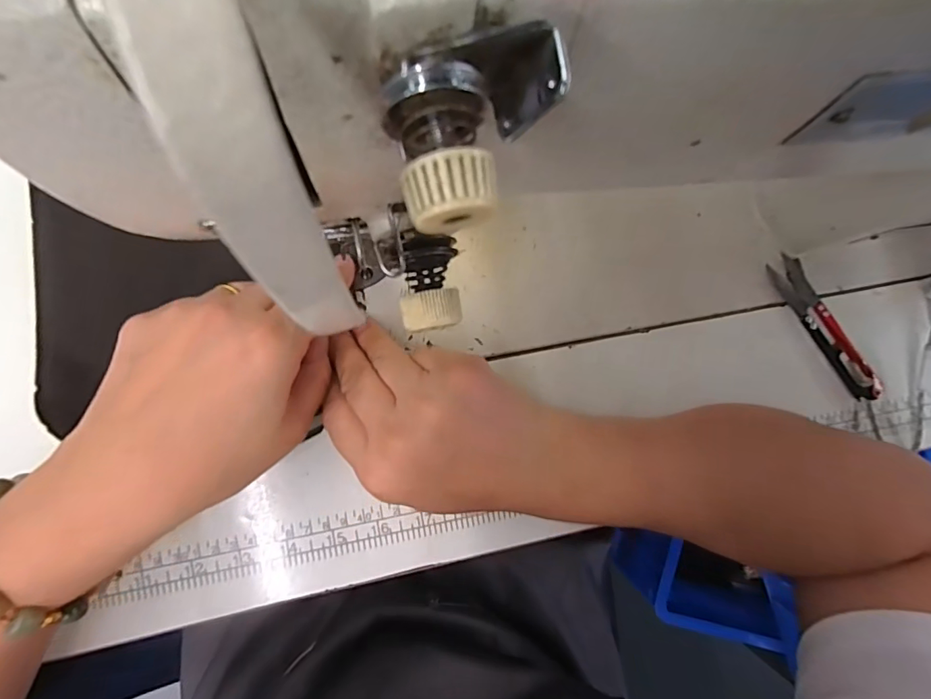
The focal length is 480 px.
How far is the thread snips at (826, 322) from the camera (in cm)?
30.3
